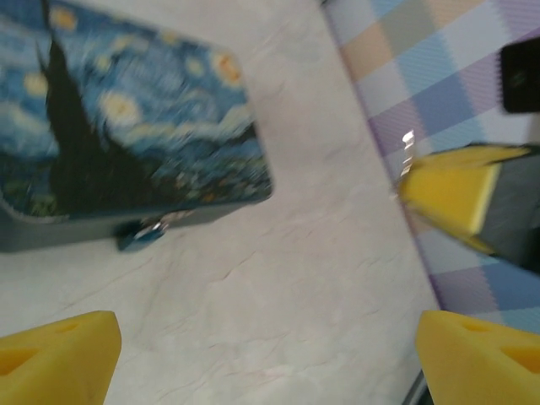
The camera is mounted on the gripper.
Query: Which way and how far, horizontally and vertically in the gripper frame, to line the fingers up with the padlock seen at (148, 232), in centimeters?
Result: Left: 7.8 centimeters, then down: 4.1 centimeters
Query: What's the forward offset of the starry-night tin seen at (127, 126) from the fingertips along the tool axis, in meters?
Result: About 0.118 meters
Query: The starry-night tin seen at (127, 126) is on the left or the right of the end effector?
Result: Left
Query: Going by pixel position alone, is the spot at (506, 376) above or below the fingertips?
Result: Below
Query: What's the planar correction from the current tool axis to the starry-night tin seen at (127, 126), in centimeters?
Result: Left: 7.8 centimeters, then up: 3.0 centimeters
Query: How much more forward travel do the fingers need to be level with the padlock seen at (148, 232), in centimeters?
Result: About 12.1 centimeters
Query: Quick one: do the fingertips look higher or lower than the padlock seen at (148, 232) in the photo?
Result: Lower
